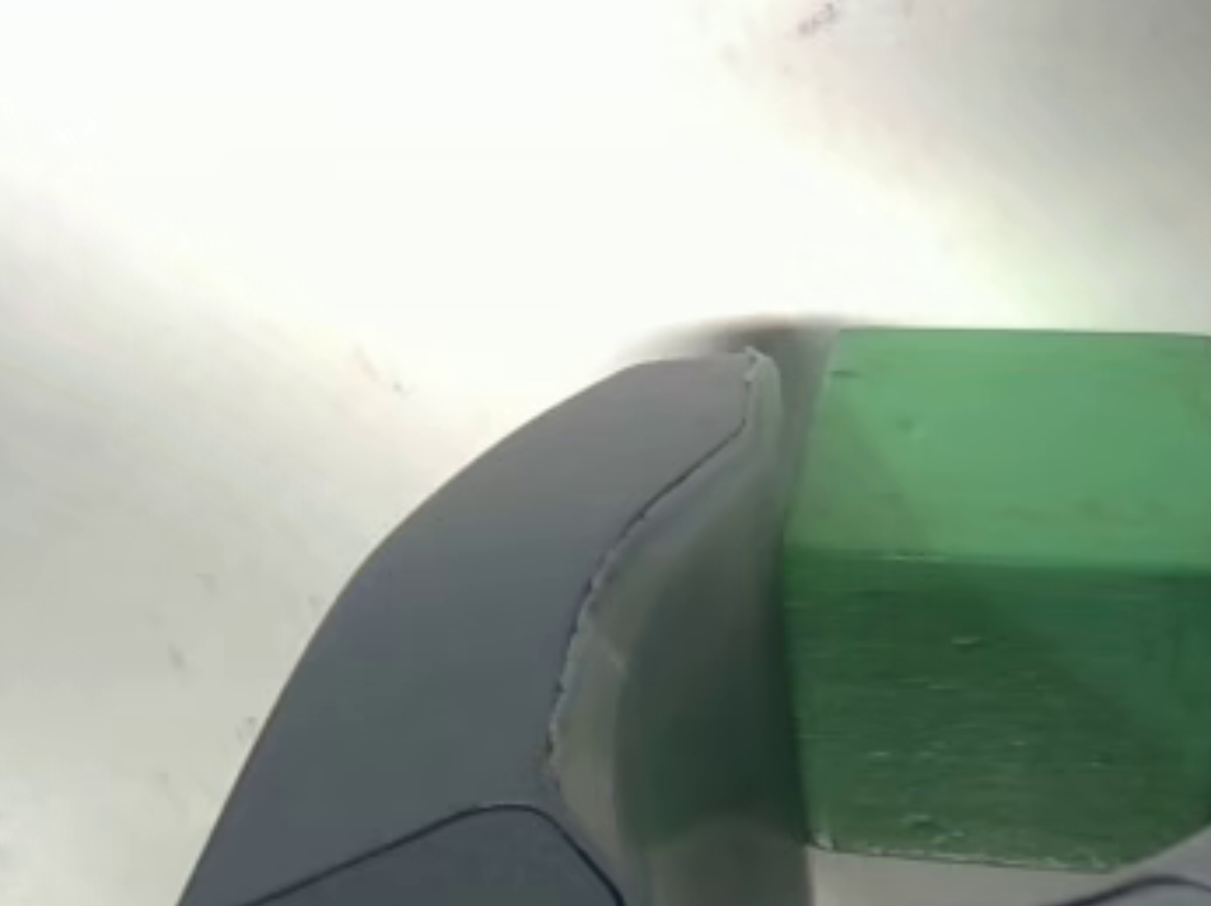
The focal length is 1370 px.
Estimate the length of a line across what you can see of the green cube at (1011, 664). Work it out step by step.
Real size ≈ 5.2 cm
Edges: (1001, 862), (1028, 334)
Size in the image = √((1028 − 1001)² + (862 − 334)²) = 529 px
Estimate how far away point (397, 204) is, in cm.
14.9
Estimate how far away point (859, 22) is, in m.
0.129
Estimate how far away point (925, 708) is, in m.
0.119
